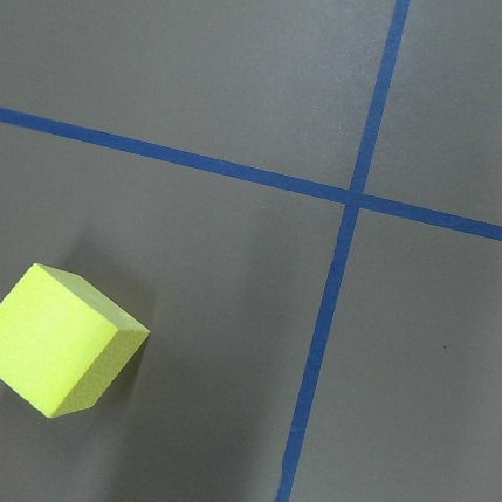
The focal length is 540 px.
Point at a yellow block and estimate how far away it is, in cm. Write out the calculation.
Location: (57, 341)
Edges: (4, 299), (109, 383)
Size in the image = √((109 − 4)² + (383 − 299)²) = 134 px
Real size ≈ 7.9 cm
Depth = focal length × real size ÷ size in the image = 540 × 7.9 ÷ 134 = 31.8 cm
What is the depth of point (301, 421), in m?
0.35
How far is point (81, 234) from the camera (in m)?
0.37
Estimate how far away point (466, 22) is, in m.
0.39
